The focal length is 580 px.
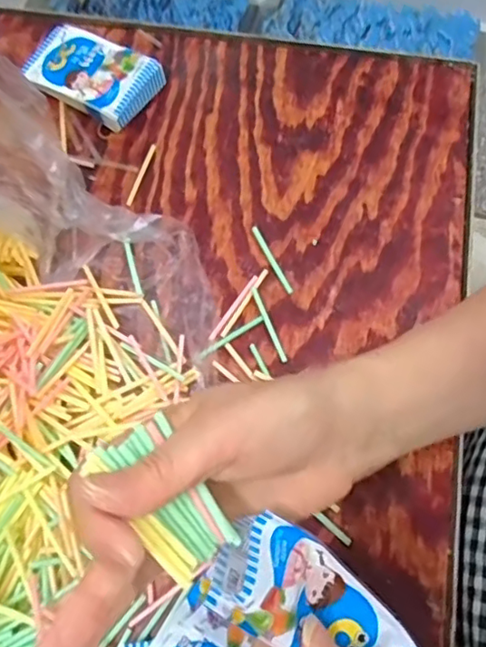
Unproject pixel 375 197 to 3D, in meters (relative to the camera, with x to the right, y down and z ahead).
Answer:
(0.108, -0.103, 0.466)

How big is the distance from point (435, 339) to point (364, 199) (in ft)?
0.672

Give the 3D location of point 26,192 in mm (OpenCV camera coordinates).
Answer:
(-158, -96, 427)

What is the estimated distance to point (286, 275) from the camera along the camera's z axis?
17.53 inches

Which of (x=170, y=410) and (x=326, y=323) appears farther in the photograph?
(x=326, y=323)

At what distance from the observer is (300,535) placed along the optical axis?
0.886 feet

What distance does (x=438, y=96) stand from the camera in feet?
1.626

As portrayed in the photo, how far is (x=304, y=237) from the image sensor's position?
0.456m

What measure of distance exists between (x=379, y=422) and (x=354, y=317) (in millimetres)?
169

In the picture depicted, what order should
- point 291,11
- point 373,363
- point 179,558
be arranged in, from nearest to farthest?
1. point 179,558
2. point 373,363
3. point 291,11

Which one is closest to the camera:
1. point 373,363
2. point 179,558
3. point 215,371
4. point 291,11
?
point 179,558

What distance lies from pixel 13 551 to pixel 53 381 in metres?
0.109

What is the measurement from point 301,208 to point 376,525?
240 millimetres

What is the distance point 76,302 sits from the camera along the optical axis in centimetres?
44.0

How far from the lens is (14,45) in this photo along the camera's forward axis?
53.7 centimetres

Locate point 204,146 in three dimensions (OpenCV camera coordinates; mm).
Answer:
(-33, -151, 488)

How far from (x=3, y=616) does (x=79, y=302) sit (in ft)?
0.672

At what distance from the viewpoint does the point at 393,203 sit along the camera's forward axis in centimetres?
46.5

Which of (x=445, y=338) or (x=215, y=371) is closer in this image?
(x=445, y=338)

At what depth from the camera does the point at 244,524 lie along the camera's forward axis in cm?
26.9

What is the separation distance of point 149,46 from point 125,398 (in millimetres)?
334

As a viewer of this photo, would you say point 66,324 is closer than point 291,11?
Yes

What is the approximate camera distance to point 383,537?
379 millimetres
